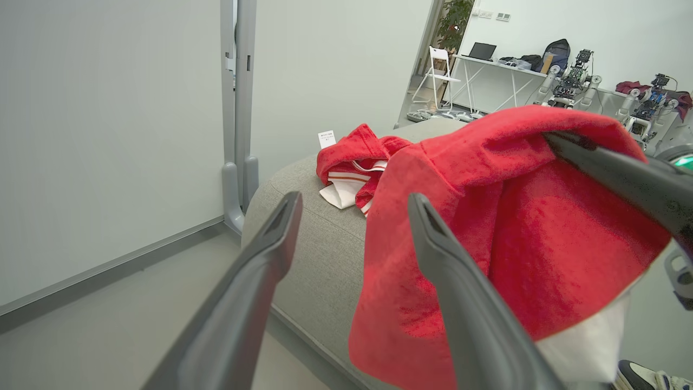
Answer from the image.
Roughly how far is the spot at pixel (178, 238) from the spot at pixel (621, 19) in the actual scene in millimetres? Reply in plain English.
Approximately 3964 mm.
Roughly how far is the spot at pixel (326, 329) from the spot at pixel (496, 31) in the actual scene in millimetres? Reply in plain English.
Approximately 4109 mm.
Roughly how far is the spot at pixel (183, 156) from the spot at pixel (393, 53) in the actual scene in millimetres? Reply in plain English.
Approximately 932 mm.
